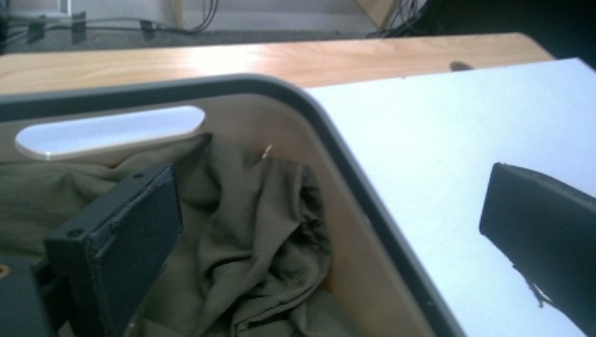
more remote of the spot at pixel (255, 280) and the crumpled cloth seen at (253, 238): the crumpled cloth seen at (253, 238)
the spot at pixel (318, 54) depth (from camera): 38.4 cm
the spot at pixel (579, 250) distance from the crumpled cloth seen at (253, 238): 12.6 cm
the spot at pixel (370, 274) depth value: 14.5 cm
the spot at pixel (68, 177) z-depth: 13.9 cm
point-to-point distance the spot at pixel (302, 157)–the spot at pixel (255, 280): 7.3 cm
